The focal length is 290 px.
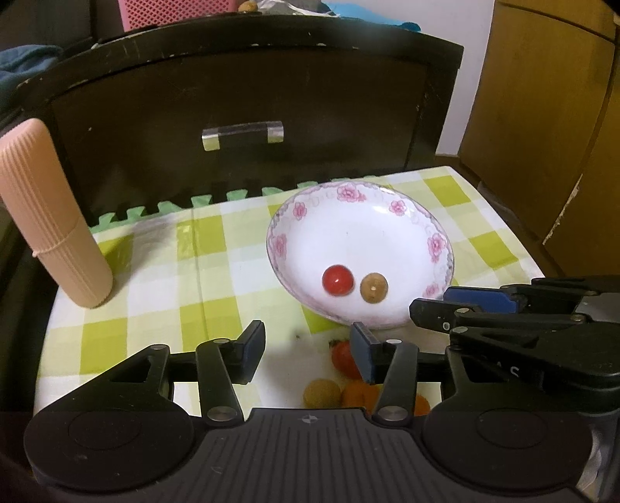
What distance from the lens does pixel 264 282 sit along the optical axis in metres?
0.275

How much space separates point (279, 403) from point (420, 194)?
0.311 metres

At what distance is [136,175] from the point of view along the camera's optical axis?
0.978ft

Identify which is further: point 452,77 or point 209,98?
point 452,77

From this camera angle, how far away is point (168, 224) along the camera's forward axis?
0.314 m

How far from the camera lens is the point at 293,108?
295 mm

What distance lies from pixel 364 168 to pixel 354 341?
301 millimetres

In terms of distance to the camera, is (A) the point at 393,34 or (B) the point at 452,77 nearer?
(A) the point at 393,34

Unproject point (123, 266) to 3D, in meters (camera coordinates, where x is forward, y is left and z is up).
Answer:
(0.273, 0.204, -0.006)

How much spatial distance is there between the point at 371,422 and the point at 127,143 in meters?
0.350

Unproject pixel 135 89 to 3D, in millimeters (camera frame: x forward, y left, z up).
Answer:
(223, 182, 179)

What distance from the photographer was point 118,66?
0.641ft

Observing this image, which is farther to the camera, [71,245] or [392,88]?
[392,88]

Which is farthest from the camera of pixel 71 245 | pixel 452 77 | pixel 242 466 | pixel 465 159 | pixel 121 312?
pixel 465 159

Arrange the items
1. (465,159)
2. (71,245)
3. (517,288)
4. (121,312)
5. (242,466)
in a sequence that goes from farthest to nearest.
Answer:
1. (465,159)
2. (121,312)
3. (71,245)
4. (517,288)
5. (242,466)

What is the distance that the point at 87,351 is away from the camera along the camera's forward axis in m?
0.205

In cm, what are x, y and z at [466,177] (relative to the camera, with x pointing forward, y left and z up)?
(85.7, -53.8, 28.6)

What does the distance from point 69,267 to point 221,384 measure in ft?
0.708

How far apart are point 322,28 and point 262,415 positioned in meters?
0.321

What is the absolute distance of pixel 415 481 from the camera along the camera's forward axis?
3.9 centimetres

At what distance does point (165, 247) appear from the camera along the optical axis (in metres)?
0.292

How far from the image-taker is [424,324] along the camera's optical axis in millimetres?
165

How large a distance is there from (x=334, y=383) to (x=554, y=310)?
0.518 ft
